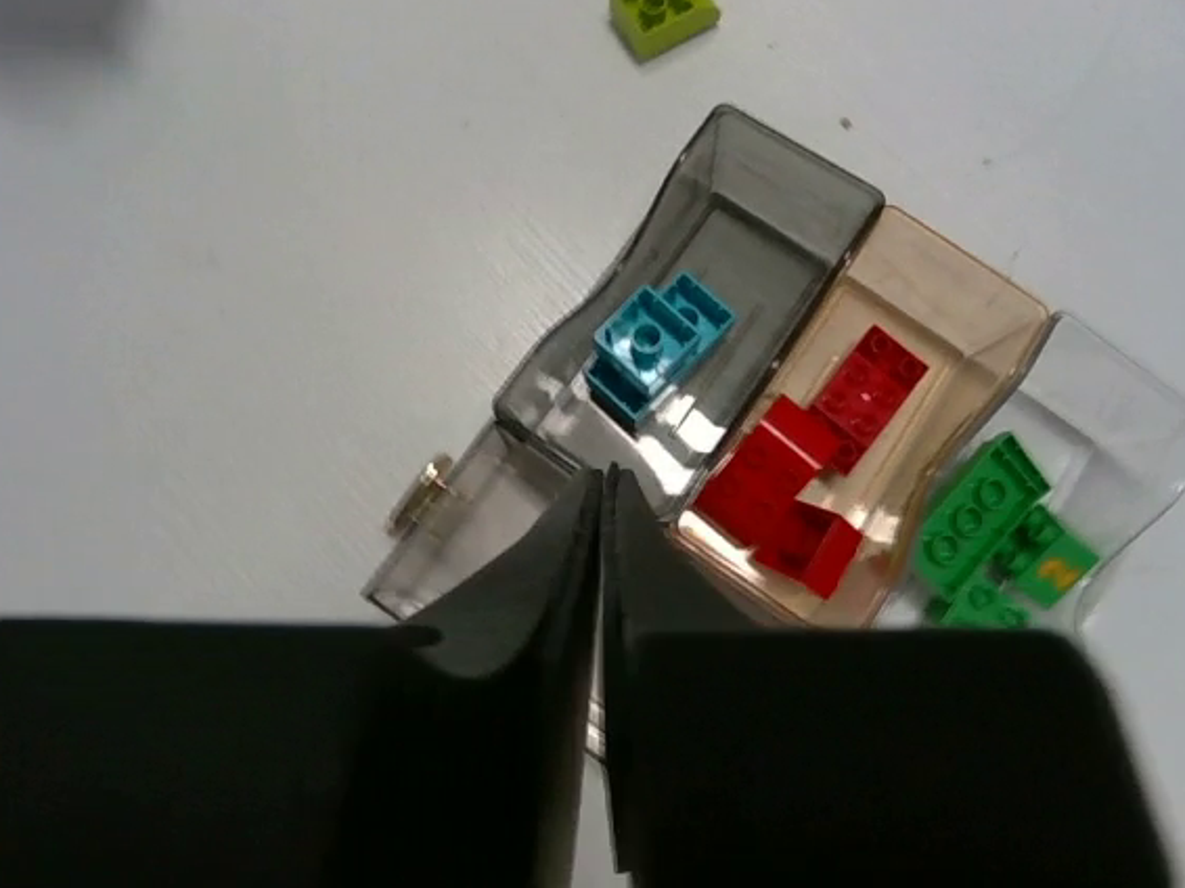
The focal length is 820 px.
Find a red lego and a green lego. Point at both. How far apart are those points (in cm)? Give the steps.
Red lego: pixel (790, 447), depth ≈ 33.5 cm
Green lego: pixel (664, 7), depth ≈ 39.4 cm
Difference in the image plane ≈ 21.4 cm
Depth difference = 39.4 − 33.5 = 5.9 cm
Total distance = √(difference in the image plane² + depth difference²) = √(21.4² + 5.9²) = 22.2 cm
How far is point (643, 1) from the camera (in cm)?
39.4
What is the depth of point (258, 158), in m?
0.39
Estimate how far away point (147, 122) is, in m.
0.39
